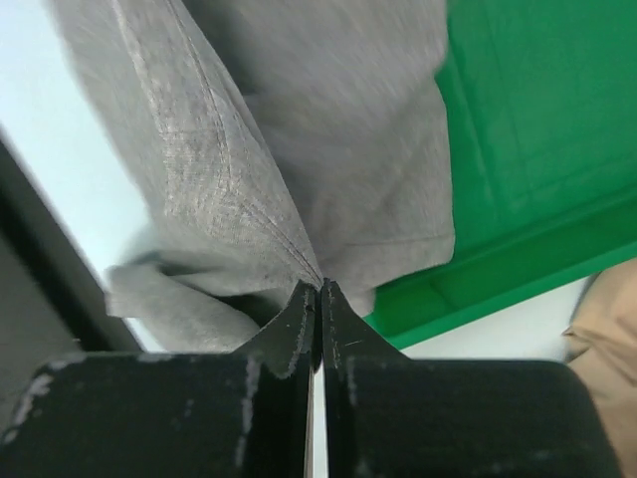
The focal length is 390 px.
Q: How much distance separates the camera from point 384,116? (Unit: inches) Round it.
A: About 9 inches
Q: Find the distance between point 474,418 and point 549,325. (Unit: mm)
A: About 358 millimetres
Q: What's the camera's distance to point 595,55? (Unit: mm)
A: About 276 millimetres
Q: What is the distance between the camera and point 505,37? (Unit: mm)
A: About 268 millimetres
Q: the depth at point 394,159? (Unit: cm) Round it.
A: About 24 centimetres
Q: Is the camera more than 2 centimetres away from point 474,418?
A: Yes
